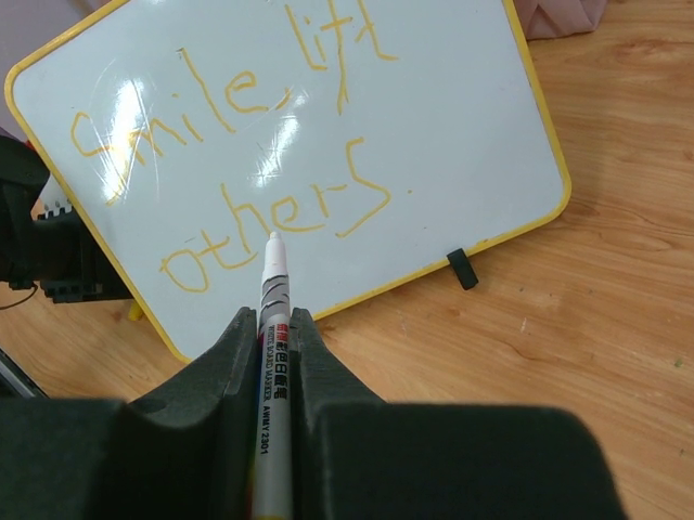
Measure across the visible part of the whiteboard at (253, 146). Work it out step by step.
True size: about 34.6 cm
Edge pixels: (74, 206), (527, 56)
Size in the image = sqrt((527 - 74)^2 + (206 - 56)^2) = 477 px
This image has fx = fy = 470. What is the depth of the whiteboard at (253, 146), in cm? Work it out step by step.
Distance = focal length * true size / size in the image = 470 * 34.6 / 477 = 34.1 cm
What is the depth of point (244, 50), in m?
0.318
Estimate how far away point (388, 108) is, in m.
0.324
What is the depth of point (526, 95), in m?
0.314
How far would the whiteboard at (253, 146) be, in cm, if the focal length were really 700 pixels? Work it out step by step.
Distance = focal length * true size / size in the image = 700 * 34.6 / 477 = 50.8 cm
